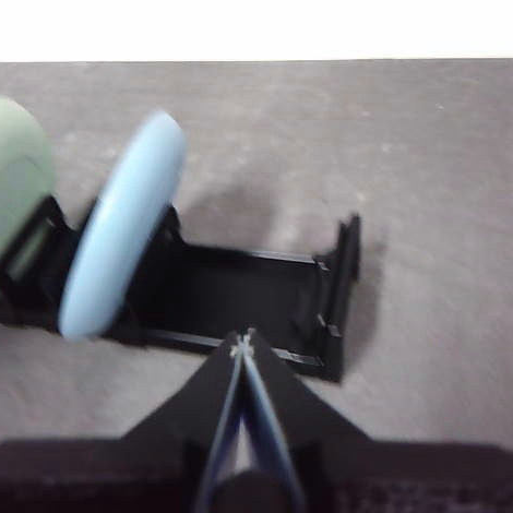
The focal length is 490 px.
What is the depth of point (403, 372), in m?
0.396
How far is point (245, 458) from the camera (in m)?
0.290
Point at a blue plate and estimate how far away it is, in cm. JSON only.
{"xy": [131, 206], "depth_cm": 32.4}
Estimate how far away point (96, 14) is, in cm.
78.6
